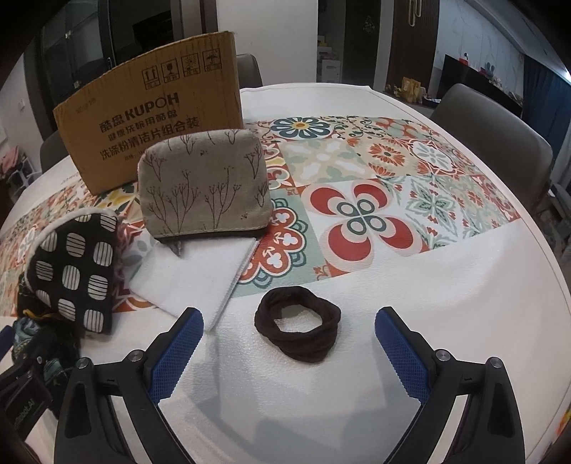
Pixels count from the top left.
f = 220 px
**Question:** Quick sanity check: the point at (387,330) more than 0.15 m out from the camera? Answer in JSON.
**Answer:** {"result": false}

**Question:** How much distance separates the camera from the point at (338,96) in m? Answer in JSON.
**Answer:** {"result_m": 0.429}

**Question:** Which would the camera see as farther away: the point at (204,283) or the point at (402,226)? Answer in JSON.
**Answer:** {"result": "point at (402,226)"}

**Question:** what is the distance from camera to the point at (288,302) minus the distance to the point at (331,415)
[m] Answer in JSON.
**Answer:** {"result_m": 0.037}

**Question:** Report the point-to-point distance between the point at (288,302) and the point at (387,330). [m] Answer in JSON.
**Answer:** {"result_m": 0.061}

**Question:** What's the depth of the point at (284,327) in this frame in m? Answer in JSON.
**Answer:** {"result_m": 0.126}

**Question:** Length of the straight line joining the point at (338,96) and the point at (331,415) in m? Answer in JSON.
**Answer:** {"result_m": 0.572}

